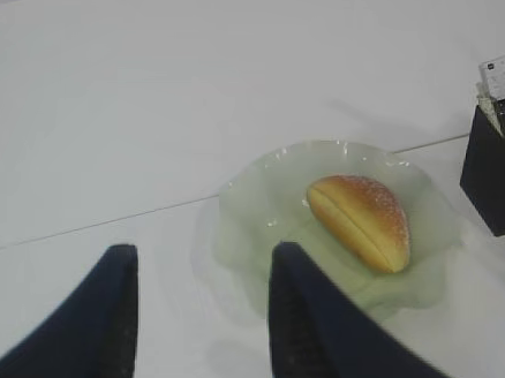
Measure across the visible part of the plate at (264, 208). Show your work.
Real size ≈ 21.4 cm
Edges: (217, 226), (459, 233)
Apparent size = √((459 − 217)² + (233 − 226)²) = 242 px
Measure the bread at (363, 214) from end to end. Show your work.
Real size ≈ 10.2 cm
Edges: (328, 178), (408, 261)
Apparent size = √((408 − 328)² + (261 − 178)²) = 115 px
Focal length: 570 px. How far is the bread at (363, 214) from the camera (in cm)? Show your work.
Depth = focal length × real size / apparent size = 570 × 10.2 / 115 = 50.6 cm
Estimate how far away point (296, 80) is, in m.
0.76
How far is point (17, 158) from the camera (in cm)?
74.9
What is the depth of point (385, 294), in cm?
49.6
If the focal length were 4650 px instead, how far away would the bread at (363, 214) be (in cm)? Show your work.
Depth = focal length × real size / apparent size = 4650 × 10.2 / 115 = 412.4 cm
